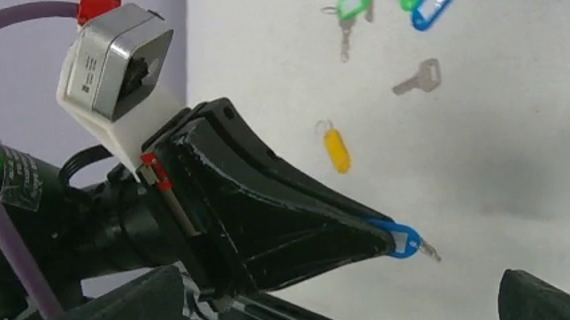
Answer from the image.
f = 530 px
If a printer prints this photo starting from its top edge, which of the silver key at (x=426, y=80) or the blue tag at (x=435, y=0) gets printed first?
the blue tag

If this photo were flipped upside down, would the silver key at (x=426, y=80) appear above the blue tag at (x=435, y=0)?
yes

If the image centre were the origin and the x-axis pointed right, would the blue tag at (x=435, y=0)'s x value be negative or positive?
positive

